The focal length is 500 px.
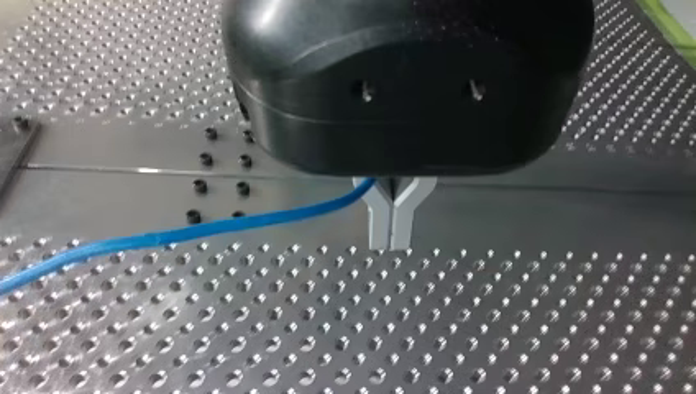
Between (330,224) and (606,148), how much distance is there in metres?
0.276

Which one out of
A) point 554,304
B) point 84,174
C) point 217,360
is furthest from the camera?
point 84,174

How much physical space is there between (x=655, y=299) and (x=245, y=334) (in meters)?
0.280

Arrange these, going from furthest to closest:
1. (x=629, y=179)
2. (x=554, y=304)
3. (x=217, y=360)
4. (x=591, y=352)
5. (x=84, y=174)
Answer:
1. (x=629, y=179)
2. (x=84, y=174)
3. (x=554, y=304)
4. (x=591, y=352)
5. (x=217, y=360)

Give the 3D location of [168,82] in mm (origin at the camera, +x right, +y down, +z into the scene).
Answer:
(-166, -116, 447)

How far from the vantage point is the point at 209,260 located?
32.6 cm

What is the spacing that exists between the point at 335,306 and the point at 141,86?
27.4 centimetres

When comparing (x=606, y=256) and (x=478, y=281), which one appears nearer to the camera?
(x=478, y=281)

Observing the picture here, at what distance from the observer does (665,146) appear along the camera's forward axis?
1.548ft

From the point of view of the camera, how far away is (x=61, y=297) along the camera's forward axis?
29.5cm

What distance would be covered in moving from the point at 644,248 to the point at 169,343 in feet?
1.122

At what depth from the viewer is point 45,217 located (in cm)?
33.3

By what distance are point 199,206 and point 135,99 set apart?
5.44 inches

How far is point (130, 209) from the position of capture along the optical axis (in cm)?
34.6

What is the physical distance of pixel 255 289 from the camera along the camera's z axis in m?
0.315

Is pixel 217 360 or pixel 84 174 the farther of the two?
pixel 84 174

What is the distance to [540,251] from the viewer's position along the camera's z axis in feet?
1.196

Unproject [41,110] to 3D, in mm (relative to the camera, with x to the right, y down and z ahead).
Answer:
(-251, -82, 403)

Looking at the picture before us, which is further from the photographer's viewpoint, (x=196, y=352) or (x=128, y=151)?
(x=128, y=151)

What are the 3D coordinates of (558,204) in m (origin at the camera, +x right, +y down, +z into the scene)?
(0.165, -0.007, 0.401)

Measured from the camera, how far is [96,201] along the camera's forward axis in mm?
348

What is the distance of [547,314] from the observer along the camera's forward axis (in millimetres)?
330

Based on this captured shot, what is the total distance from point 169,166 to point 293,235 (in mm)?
113
